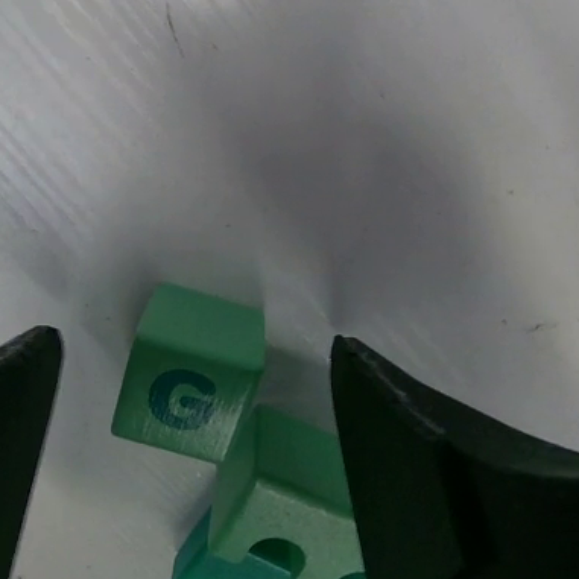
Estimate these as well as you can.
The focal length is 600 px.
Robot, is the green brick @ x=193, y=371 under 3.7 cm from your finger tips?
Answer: Yep.
